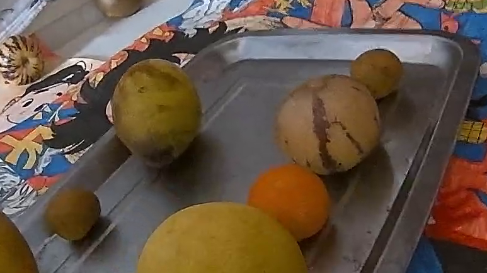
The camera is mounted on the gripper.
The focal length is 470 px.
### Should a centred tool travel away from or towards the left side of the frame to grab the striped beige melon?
away from

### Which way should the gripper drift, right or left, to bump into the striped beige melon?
right

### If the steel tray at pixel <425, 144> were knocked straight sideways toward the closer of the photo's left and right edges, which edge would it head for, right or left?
right

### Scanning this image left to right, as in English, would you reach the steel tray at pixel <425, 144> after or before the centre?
after

